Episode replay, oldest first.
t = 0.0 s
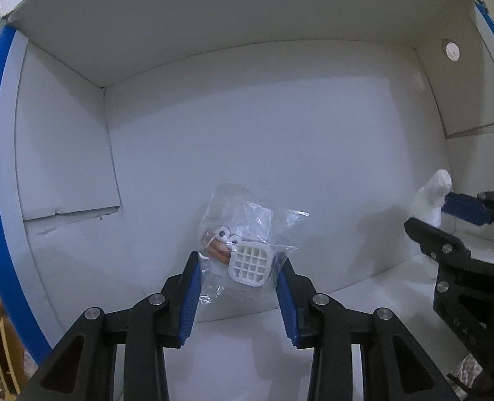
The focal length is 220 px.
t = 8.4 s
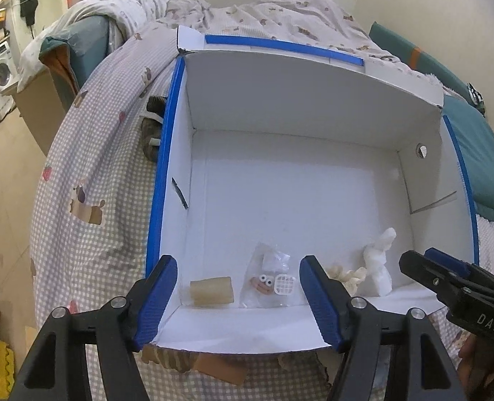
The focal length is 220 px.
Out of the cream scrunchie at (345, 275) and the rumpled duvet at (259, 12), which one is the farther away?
the rumpled duvet
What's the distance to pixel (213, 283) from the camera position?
21.3 cm
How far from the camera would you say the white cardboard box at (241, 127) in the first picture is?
15.4 cm
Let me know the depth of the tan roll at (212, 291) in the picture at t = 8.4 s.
21.0 cm
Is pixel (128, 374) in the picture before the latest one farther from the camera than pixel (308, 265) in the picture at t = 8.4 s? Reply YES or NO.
NO
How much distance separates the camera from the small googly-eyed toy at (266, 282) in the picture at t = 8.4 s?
22.3 cm
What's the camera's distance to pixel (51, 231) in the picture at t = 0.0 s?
8.0 cm
